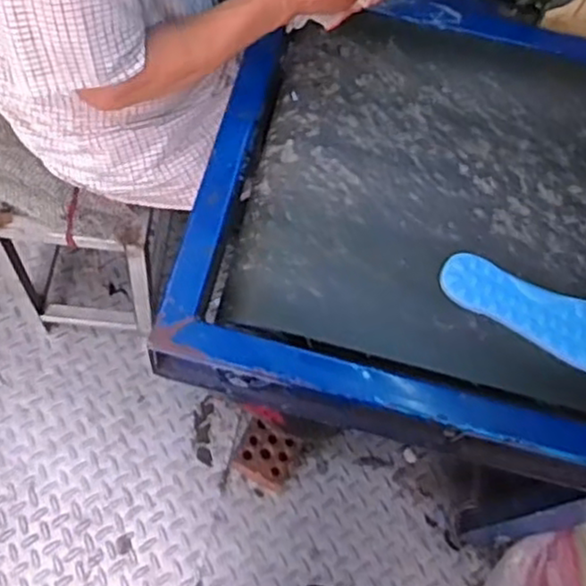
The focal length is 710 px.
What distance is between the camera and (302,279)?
85.3 cm

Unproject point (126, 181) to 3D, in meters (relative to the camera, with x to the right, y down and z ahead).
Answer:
(-0.247, -0.165, 1.029)

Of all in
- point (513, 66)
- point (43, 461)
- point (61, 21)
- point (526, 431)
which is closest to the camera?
point (61, 21)

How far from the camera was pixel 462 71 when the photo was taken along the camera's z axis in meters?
1.01

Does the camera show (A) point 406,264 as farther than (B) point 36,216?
No

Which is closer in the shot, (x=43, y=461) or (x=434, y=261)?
(x=434, y=261)

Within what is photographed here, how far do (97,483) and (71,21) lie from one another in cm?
109.2

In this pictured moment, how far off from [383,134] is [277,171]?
0.525 ft

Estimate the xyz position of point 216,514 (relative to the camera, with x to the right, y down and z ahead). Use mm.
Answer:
(-158, 438, 1531)

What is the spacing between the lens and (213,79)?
3.432 ft

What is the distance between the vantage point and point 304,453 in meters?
1.58

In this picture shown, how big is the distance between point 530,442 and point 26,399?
3.643ft

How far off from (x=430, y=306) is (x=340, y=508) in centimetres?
82.9

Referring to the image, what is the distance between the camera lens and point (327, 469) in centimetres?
159.1

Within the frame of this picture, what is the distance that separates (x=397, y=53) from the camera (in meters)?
1.02

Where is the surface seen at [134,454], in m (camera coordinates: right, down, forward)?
(-0.334, 0.328, 1.550)

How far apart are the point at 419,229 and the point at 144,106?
419 mm

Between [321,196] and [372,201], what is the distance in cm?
6.5

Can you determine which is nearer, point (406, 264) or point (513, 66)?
point (406, 264)

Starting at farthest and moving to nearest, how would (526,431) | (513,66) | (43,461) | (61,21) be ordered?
1. (43,461)
2. (513,66)
3. (526,431)
4. (61,21)

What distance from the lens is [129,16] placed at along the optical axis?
2.368ft

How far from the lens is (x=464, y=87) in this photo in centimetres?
99.7

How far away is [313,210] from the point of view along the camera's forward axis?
89.0 centimetres
